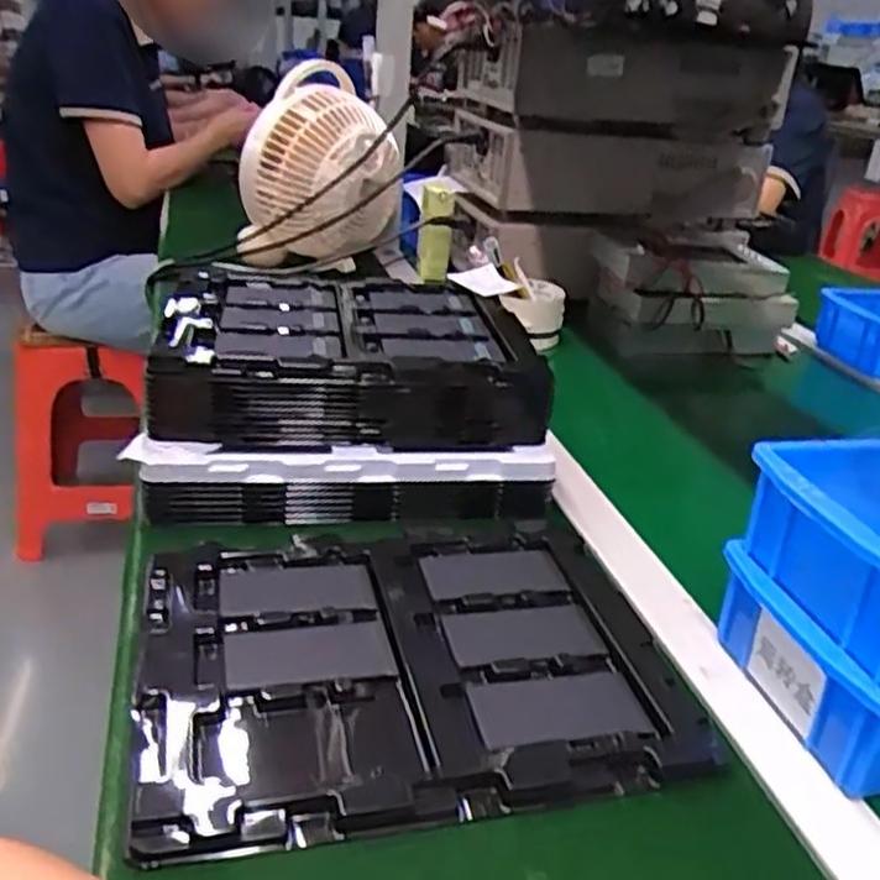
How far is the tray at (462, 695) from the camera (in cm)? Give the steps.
Edge pixels: (131, 789), (713, 725)
Real size ≈ 32.0 cm
Apparent size = √((713 − 131)² + (789 − 725)²) = 586 px
Focal length ≈ 850 px
Distance = focal length × real size / apparent size = 850 × 32.0 / 586 = 46.4 cm
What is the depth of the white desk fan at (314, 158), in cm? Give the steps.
Edge pixels: (324, 59), (324, 264)
Real size ≈ 24.7 cm
Apparent size = 264 − 59 = 205 px
Distance = focal length × real size / apparent size = 850 × 24.7 / 205 = 102.4 cm
